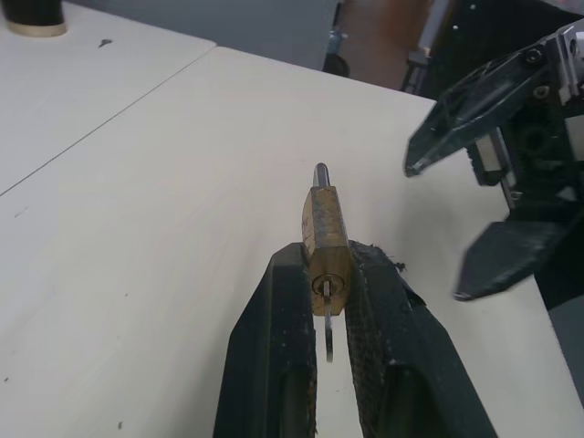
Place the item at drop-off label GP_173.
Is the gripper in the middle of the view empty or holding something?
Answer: Holding something
How far into the scene is the surface at (392, 269), counting from the camera, in millimetres?
Answer: 78 mm.
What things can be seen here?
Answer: White tabletop, black gripper fingers, small brass-coloured object, dark mechanical gripper at right
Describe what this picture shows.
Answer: Dark gripper fingers hold a small brass-coloured object with metal parts above a white tabletop, with another dark mechanical gripper at the right.
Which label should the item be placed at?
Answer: The item should go to GP_173.
Estimate the distance from the camera to the brass padlock at pixel (326, 239). Use millimetres.
Answer: 86 mm.
From the camera, how far is the surface at (487, 108), in millimetres?
Answer: 130 mm.
